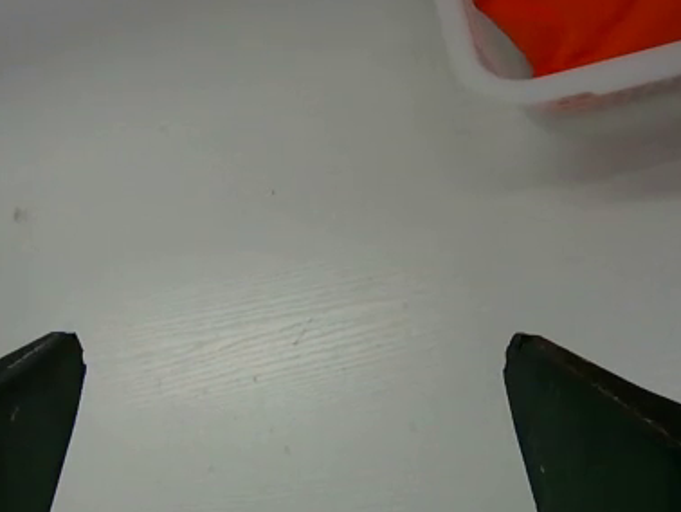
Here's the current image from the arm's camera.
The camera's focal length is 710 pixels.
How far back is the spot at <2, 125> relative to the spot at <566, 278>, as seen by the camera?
Approx. 17.5 cm
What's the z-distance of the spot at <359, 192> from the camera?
Approx. 48.2 cm
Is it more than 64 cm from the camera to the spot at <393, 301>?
No
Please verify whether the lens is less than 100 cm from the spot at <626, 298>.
Yes
